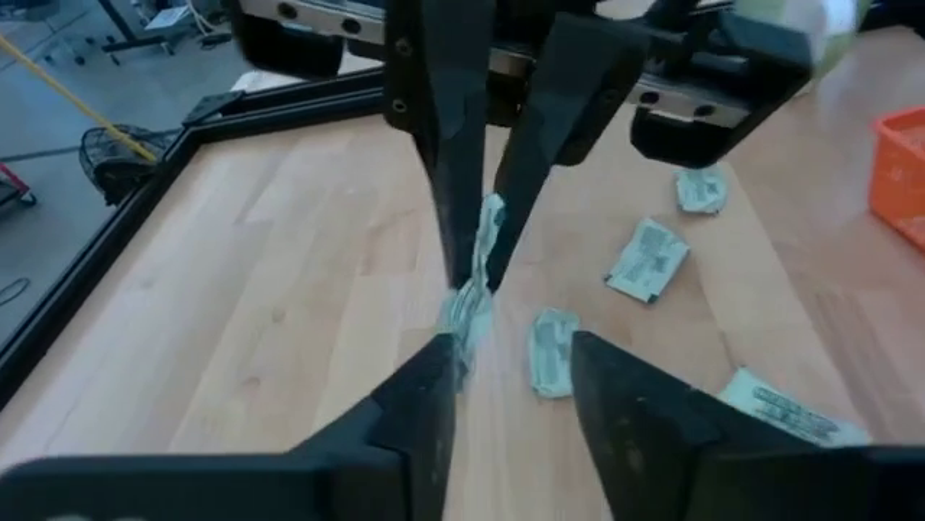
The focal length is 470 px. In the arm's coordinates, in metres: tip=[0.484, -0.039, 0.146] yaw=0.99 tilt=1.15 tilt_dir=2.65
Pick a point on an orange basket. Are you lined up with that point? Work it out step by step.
Orange basket: pixel (898, 183)
Spot straight below the gripper: below the picture
Offset right in the picture ≈ 0.216 m
Offset up in the picture ≈ 0.155 m
Picture right, in the arm's axes = (cos(yaw), sin(yaw)) = (cos(0.99), sin(0.99)) = (0.549, 0.836)
Picture up, in the arm's axes = (-sin(yaw), cos(yaw)) = (-0.836, 0.549)
Move = offset right · picture right + offset up · picture up = 0.216 · (0.549, 0.836) + 0.155 · (-0.836, 0.549) = (-0.011, 0.266) m
Target = tip + move = (0.484, -0.039) + (-0.011, 0.266) = (0.473, 0.227) m
Length of the move = √((-0.011)² + 0.266²) = 0.266 m
Lined up (within 0.02 m)? 0.266 ≥ 0.02, so no
